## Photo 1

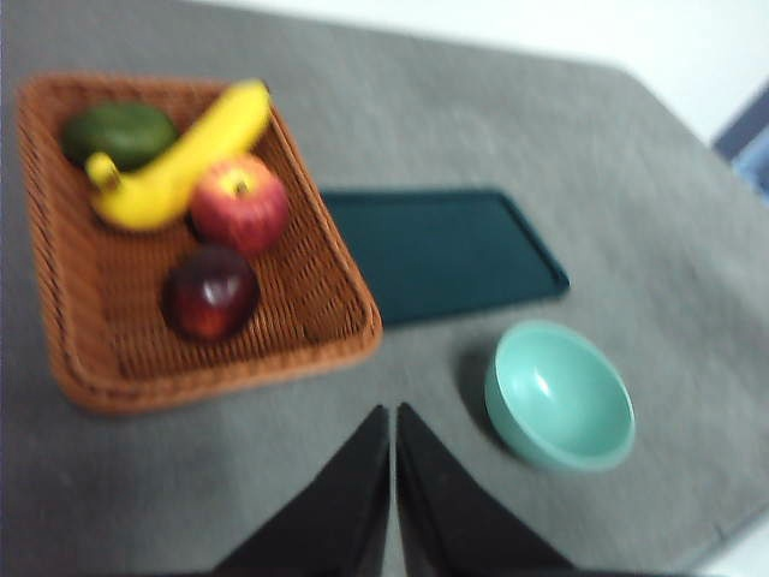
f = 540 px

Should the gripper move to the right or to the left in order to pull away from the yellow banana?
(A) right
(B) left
A
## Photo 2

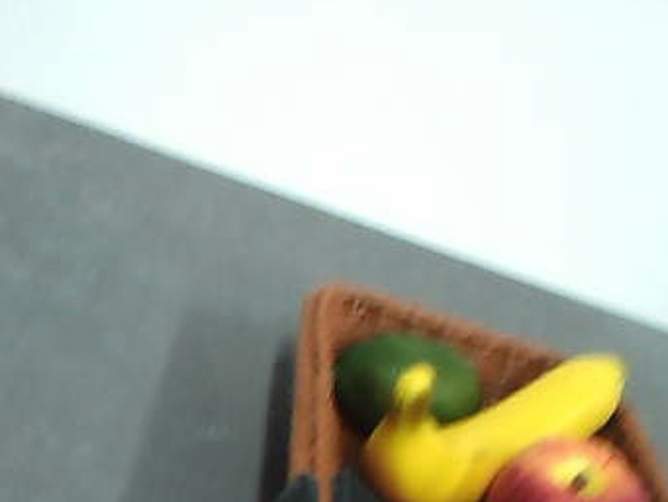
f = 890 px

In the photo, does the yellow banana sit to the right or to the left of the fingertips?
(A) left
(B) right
B
